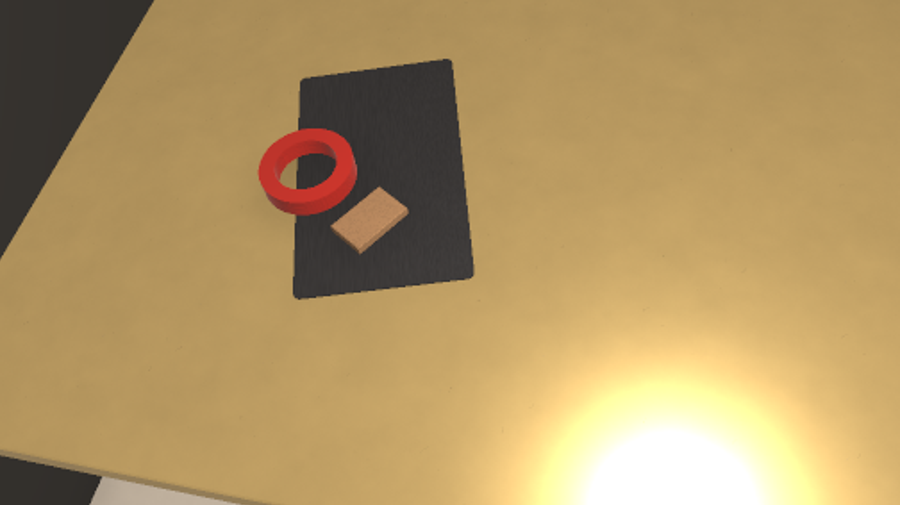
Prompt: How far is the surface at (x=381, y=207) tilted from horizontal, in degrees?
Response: 0°

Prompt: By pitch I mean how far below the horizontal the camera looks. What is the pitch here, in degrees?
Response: 55°

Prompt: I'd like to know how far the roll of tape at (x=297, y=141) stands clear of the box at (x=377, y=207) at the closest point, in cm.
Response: 3 cm

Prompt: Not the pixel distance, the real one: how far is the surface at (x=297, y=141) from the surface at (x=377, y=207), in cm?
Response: 14 cm

